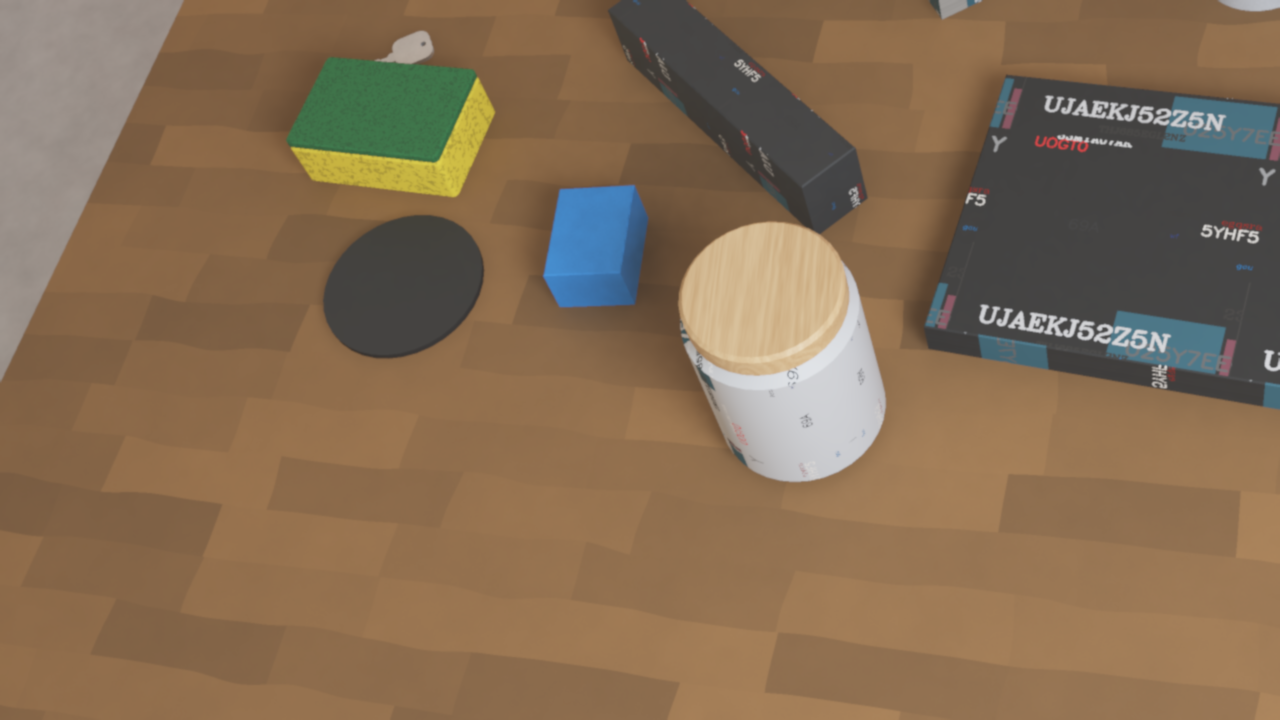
The distance between the lens and the box at column 743, row 109 is 94.5 centimetres.
The camera sees the coaster at column 403, row 286 at a depth of 99.6 centimetres.
Out of the point at column 1243, row 170 and the key at column 411, row 49, closest to the camera is the point at column 1243, row 170.
The range from the camera to the block at column 596, row 246 is 93.9 centimetres.
Seen from the camera, the point at column 624, row 154 lies at a depth of 101.2 centimetres.
The point at column 637, row 254 lies at roughly 95.8 centimetres from the camera.
